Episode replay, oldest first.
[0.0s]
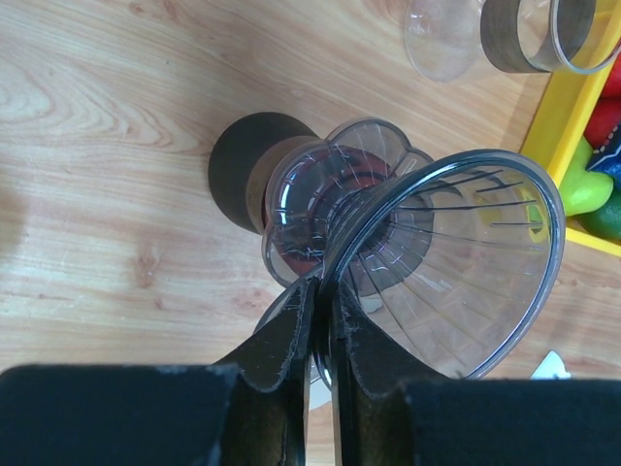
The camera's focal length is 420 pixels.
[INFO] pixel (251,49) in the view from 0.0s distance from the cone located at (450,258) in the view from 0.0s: 205 millimetres
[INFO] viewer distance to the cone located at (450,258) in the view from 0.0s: 183 millimetres
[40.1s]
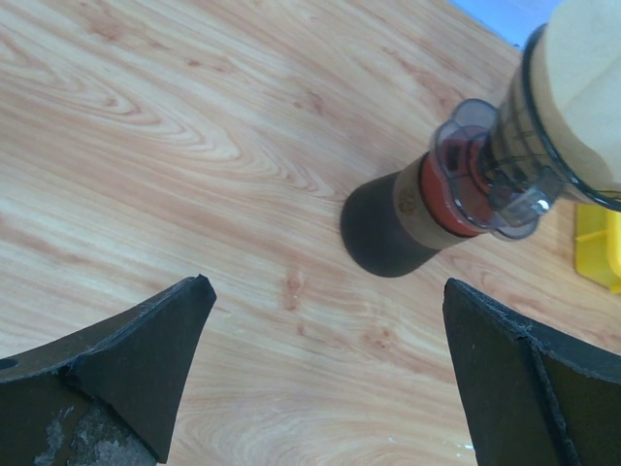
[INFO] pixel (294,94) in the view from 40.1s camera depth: 392 millimetres
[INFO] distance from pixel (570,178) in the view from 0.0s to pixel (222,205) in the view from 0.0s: 313 millimetres
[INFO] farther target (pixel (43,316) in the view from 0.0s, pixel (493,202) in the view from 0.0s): Pixel (43,316) in the view from 0.0s
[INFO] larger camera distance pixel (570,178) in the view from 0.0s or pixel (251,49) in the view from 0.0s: Pixel (570,178) in the view from 0.0s
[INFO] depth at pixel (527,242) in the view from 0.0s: 164 millimetres
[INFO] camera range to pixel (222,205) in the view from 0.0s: 310 millimetres
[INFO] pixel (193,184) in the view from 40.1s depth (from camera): 332 millimetres
